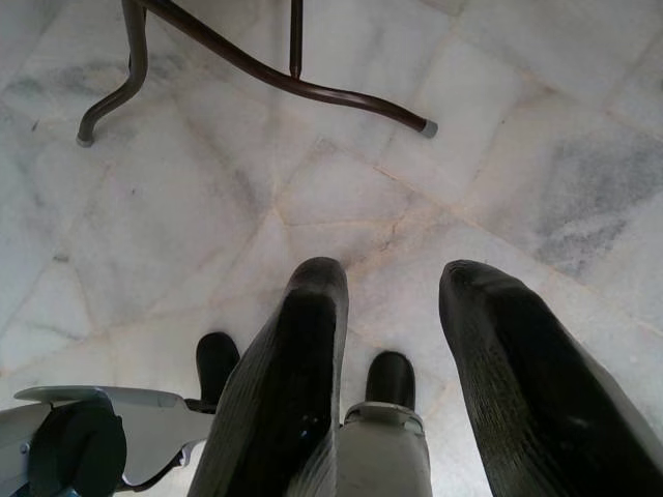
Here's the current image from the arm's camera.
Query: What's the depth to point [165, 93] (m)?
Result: Approximately 0.79 metres.
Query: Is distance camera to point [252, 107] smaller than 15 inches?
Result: No.
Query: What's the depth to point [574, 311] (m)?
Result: Approximately 0.61 metres.
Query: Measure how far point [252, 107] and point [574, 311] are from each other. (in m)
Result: Approximately 0.62 metres.
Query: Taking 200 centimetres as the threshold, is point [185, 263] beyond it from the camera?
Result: No.
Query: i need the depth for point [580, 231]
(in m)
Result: Approximately 0.63 metres.
